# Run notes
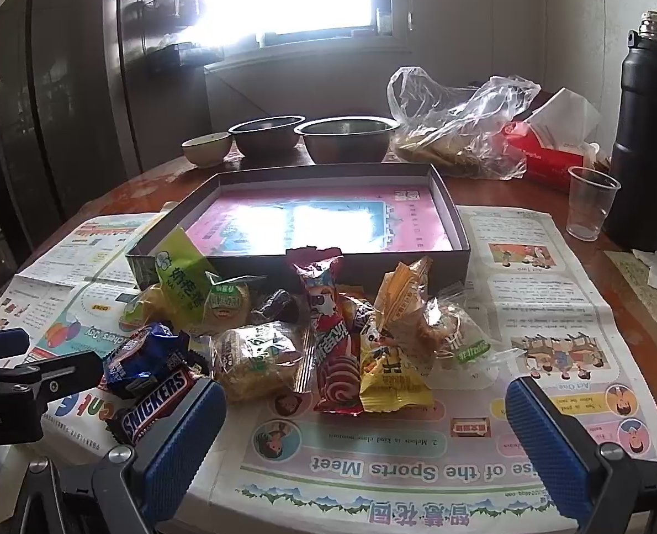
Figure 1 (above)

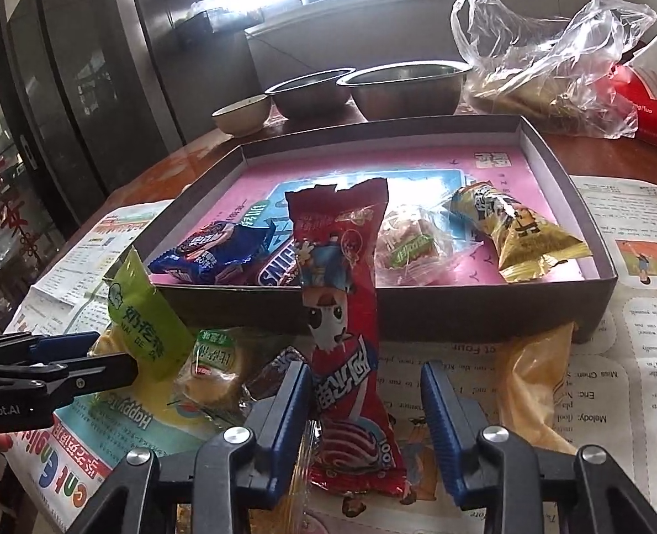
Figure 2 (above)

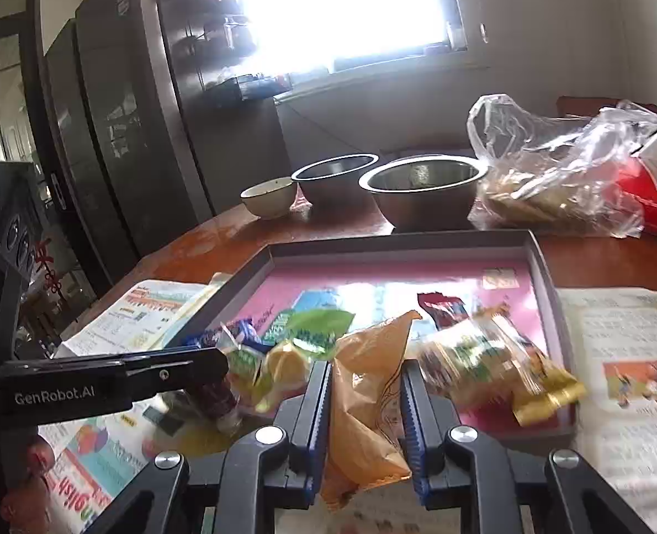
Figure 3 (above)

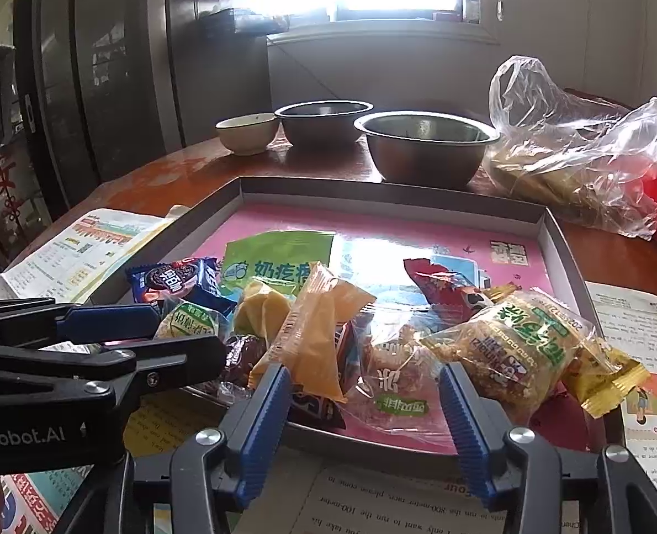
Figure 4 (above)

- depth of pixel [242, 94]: 1.150 m.
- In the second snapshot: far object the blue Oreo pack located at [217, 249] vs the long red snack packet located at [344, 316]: The blue Oreo pack.
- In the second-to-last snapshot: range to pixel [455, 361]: 0.150 m.
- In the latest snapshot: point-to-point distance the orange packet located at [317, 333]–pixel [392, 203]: 0.191 m.
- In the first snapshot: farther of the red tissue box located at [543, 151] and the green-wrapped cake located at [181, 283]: The red tissue box.
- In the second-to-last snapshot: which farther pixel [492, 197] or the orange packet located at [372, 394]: Pixel [492, 197].
